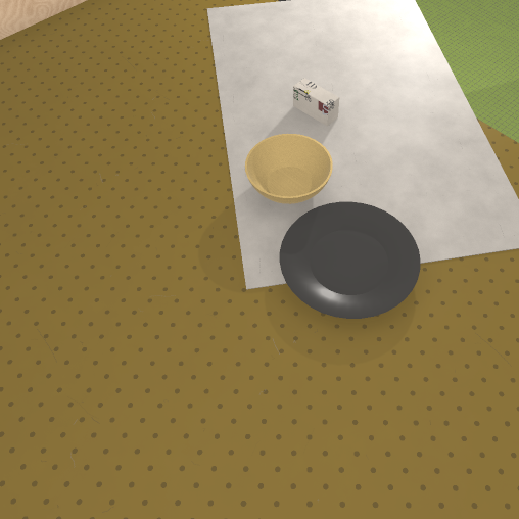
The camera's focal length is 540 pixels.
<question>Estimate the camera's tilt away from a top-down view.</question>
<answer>34°</answer>
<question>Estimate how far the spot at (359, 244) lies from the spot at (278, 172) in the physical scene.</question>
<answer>17 centimeters</answer>
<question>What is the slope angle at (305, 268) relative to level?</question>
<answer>22°</answer>
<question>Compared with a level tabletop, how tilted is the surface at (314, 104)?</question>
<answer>89°</answer>
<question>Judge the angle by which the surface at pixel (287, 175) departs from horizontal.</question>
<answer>1°</answer>
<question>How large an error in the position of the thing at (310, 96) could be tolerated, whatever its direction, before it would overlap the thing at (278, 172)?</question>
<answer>8 centimeters</answer>
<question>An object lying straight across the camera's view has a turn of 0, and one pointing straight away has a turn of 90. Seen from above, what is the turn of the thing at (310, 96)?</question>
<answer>44°</answer>
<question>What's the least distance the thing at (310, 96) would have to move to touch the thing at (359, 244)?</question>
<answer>17 centimeters</answer>
